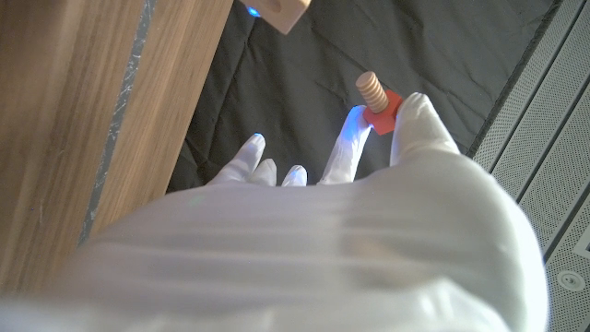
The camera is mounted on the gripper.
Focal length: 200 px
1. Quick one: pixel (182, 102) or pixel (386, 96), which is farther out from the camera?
Pixel (182, 102)
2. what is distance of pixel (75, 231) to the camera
Roughly 24.4 cm
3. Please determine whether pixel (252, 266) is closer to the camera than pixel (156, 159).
Yes
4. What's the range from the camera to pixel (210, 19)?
Roughly 37.3 cm
